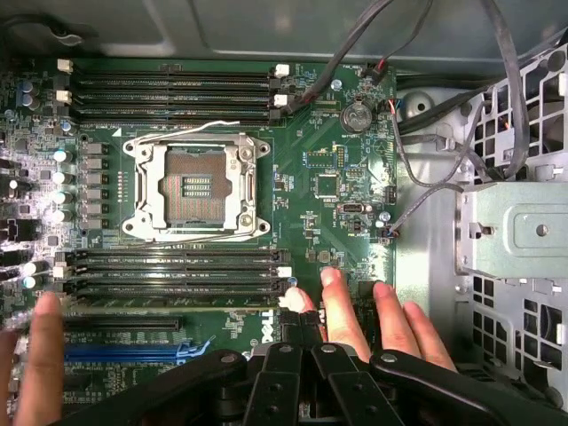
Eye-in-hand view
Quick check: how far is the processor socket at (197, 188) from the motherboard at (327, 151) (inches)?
around 3.8 inches

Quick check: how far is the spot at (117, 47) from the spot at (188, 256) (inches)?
around 6.1 inches

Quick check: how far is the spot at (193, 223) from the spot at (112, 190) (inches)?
around 2.4 inches

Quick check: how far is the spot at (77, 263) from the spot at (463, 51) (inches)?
around 12.0 inches

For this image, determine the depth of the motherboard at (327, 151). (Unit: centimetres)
around 25.2 centimetres

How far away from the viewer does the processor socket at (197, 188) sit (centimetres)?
around 24.6 centimetres

